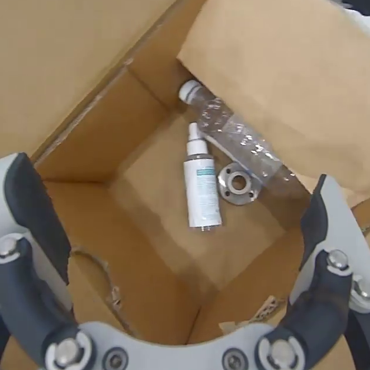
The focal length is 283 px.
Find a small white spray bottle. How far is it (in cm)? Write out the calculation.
Pixel: (201, 186)
Edges: (193, 122), (206, 229)
Size in pixels = sqrt((206 - 193)^2 + (229 - 122)^2) = 108 px
Real size ≈ 13.5 cm
Depth = focal length * real size / size in pixels = 283 * 13.5 / 108 = 35.4 cm
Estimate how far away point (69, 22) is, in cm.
22.6
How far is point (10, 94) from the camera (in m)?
0.24
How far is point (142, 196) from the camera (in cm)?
40.3
